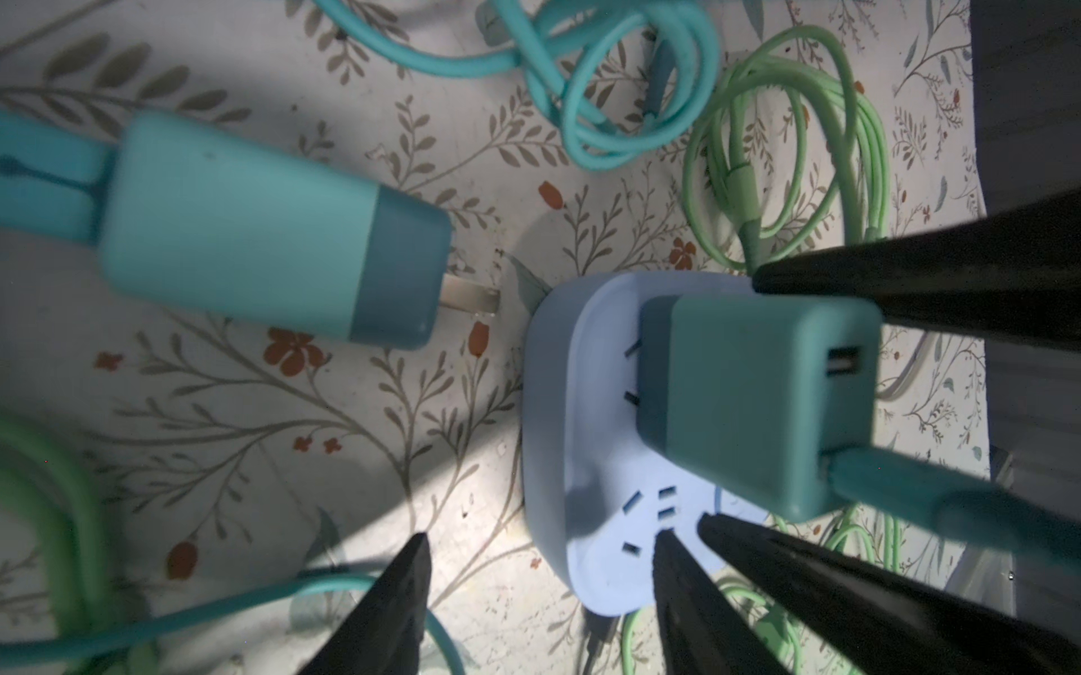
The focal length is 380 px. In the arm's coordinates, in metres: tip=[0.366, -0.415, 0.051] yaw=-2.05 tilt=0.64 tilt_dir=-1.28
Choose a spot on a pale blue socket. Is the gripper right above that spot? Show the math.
Pale blue socket: at (584, 467)
Where the gripper would land: (488, 501)
Error right in the picture ≈ 0.016 m
Error up in the picture ≈ 0.017 m
Picture right, in the arm's axes = (cos(yaw), sin(yaw)) = (cos(-2.05), sin(-2.05)) = (-0.461, -0.887)
Picture up, in the arm's axes = (-sin(yaw), cos(yaw)) = (0.887, -0.461)
Move = error right × picture right + error up × picture up = 0.016 × (-0.461, -0.887) + 0.017 × (0.887, -0.461) = (0.008, -0.022) m
New position = tip + move = (0.366, -0.415) + (0.008, -0.022) = (0.374, -0.437) m
Distance to move = √(0.008² + (-0.022)²) = 0.023 m
Lined up (within 0.02 m)? 0.023 ≥ 0.02, so no
